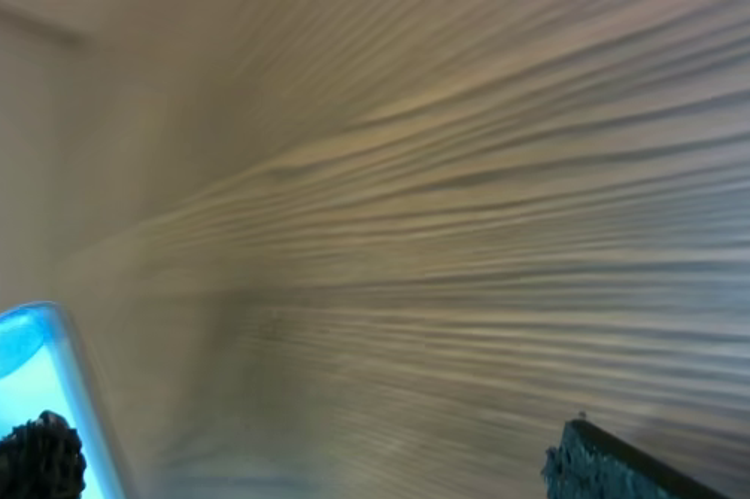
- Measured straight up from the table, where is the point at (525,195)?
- It's 0 mm up.
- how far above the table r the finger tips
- The tips are 77 mm up.
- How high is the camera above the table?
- The camera is at 138 mm.
